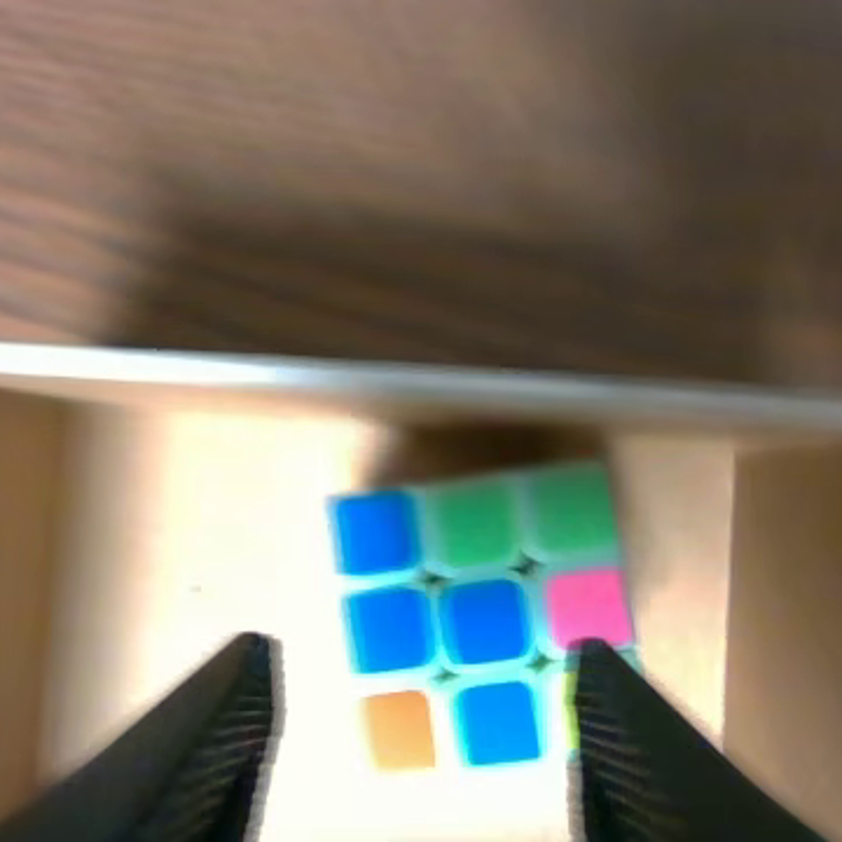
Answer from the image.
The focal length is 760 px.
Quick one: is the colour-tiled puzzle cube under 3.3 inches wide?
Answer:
yes
